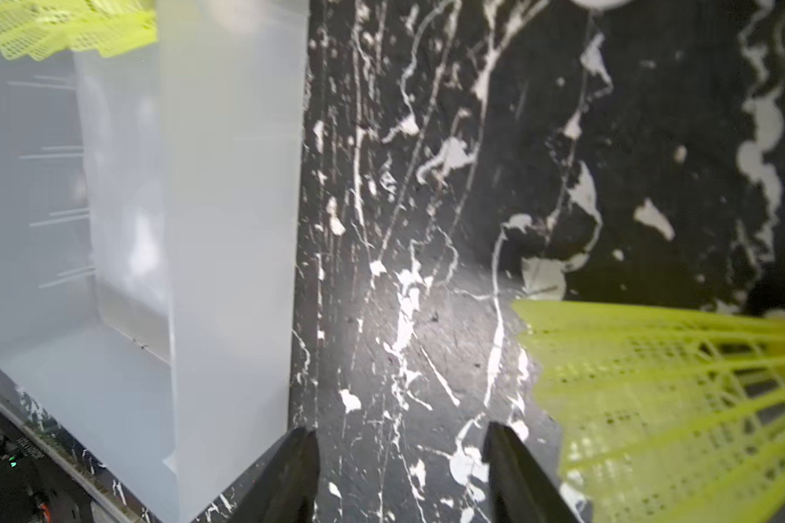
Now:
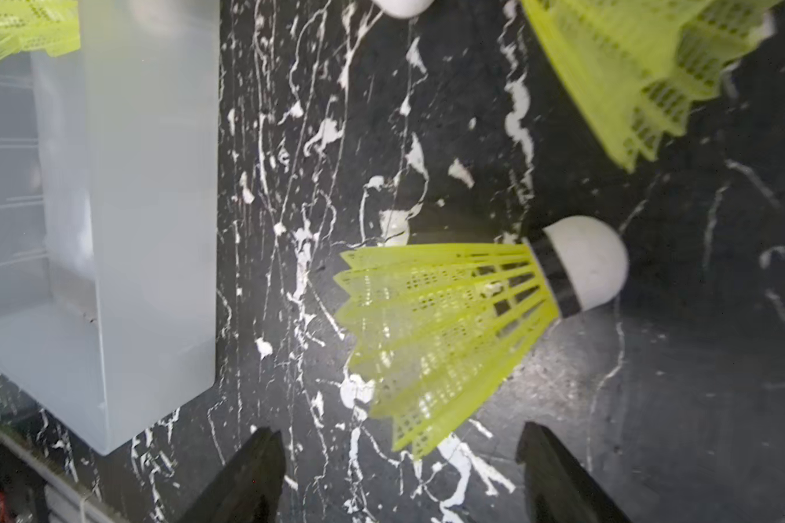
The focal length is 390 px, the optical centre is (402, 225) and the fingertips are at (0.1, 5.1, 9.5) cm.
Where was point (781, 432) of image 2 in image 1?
out of view
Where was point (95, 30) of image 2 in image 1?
[175, 29]
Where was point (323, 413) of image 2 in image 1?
[425, 484]
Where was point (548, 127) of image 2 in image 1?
out of view
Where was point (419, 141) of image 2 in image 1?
[591, 173]
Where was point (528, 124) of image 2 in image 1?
[777, 160]
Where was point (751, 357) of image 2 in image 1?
out of view
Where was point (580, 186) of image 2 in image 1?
out of view
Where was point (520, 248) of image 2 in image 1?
out of view
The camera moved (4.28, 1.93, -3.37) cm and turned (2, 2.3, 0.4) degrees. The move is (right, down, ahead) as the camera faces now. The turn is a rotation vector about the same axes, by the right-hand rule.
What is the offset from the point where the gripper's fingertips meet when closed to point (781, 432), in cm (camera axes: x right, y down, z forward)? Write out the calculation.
In image 1: out of view, so can't triangulate
Depth ≈ 11.3 cm
Right of the camera ≈ 11.1 cm
Down from the camera ≈ 5.6 cm
From the fingertips = (right, down, depth) − fingertips = (11.1, 5.6, 11.3) − (0.1, 5.1, 9.5) = (11.0, 0.5, 1.8) cm
Would closing now pinch that exact spot? no
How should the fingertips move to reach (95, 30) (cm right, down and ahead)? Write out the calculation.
In image 1: (175, 29)
Lens distortion: small
Corrected for the turn = (175, 29) rotated by (-2, -2.3, -0.4) degrees = (156, 43)
Disparity in x = 156 − 95 = 61 px
Pixels from centre = 156 − 402 = -246 px
Depth = (focal length × move right − pixels from centre × move ahead) / disparity = (390 × 4.28 − (-246) × (-3.37)) / 61 = (1669.2 − 829.02) / 61 = 840.18 / 61 = 13.8 cm
Right of the camera ≈ -10.9 cm
Down from the camera ≈ -6.5 cm
From the fingertips = (right, down, depth) − fingertips = (-10.9, -6.5, 13.8) − (0.1, 5.1, 9.5) = (-11.0, -11.6, 4.3) cm
Would closing now pinch that exact spot? no
